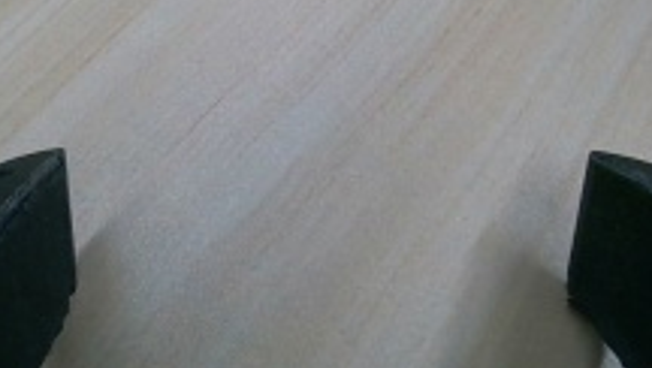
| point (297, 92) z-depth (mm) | 122 |
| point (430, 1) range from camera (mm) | 133 |
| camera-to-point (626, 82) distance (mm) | 129 |
